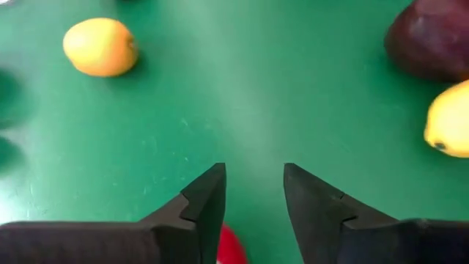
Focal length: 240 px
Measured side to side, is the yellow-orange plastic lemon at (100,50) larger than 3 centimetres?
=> yes
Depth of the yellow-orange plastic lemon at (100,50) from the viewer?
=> About 22.7 centimetres.
